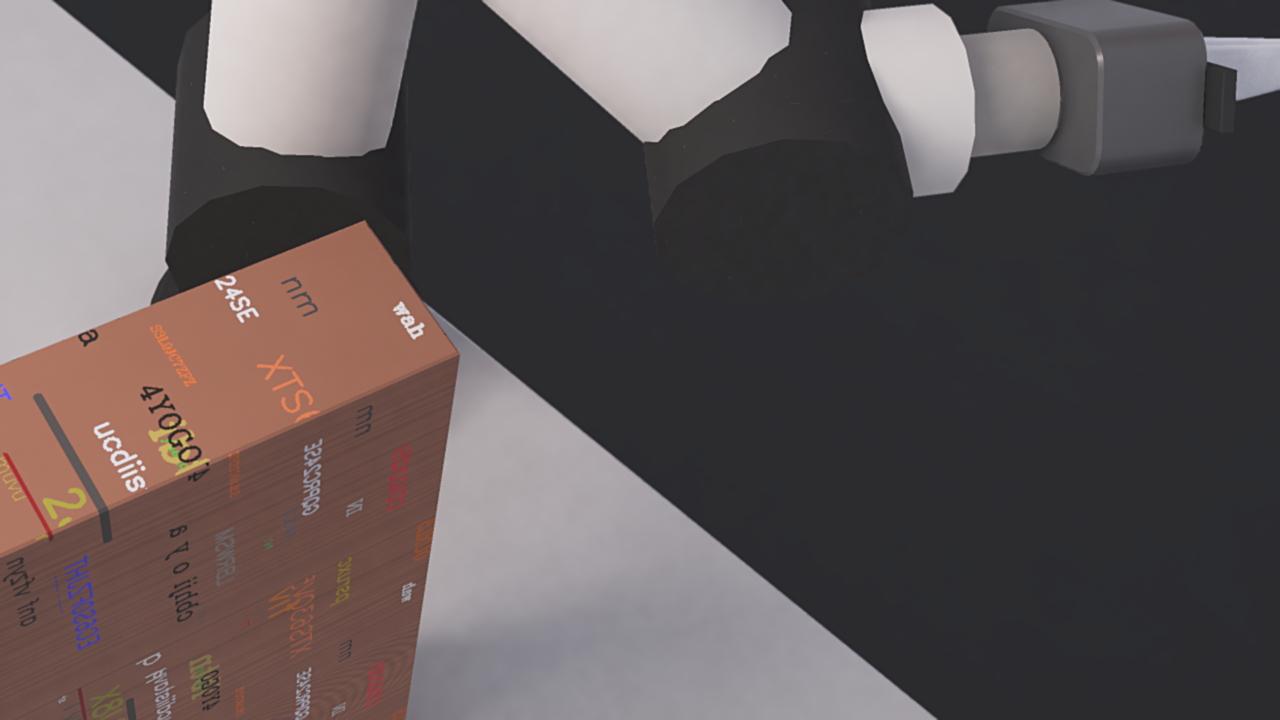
Question: distance from camera to the spot at pixel [617, 299]? In meters, please.
Answer: 2.09

Question: Between the spot at pixel [665, 433] and the spot at pixel [771, 206], how far is it? In meters, please.
Answer: 1.33

Question: What depth would a depth sensor at the camera report for the spot at pixel [227, 702]? In meters, please.
Answer: 0.62

Question: Work out which of the spot at pixel [665, 433] and the spot at pixel [273, 253] is closer to the camera.
Answer: spot at pixel [273, 253]

